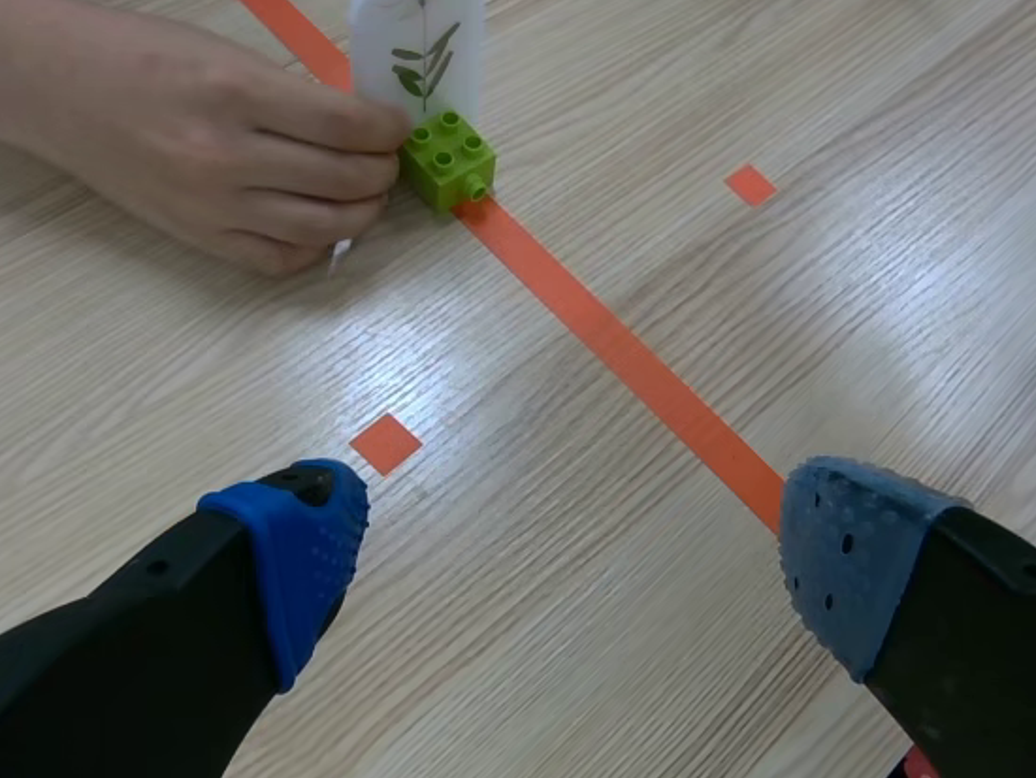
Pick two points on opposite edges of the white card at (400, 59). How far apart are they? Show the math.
Real span ≈ 5.2 cm
Edge pixels: (351, 59), (481, 59)
Apparent span = 481 - 351 = 130 px
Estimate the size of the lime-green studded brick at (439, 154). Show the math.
Real span ≈ 3.9 cm
Edge pixels: (416, 128), (479, 198)
Apparent span = sqrt((479 - 416)^2 + (198 - 128)^2) = 94 px
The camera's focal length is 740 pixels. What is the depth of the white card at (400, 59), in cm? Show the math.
Depth = focal length * real span / apparent span = 740 * 5.2 / 130 = 29.6 cm
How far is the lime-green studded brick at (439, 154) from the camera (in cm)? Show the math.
Depth = focal length * real span / apparent span = 740 * 3.9 / 94 = 30.7 cm
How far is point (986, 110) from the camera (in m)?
0.38
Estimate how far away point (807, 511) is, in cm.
11.9
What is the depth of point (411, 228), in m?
0.32
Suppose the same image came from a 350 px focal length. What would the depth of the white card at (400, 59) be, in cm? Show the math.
Depth = focal length * real span / apparent span = 350 * 5.2 / 130 = 14.0 cm
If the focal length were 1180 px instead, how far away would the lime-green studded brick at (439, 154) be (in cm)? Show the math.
Depth = focal length * real span / apparent span = 1180 * 3.9 / 94 = 49.0 cm
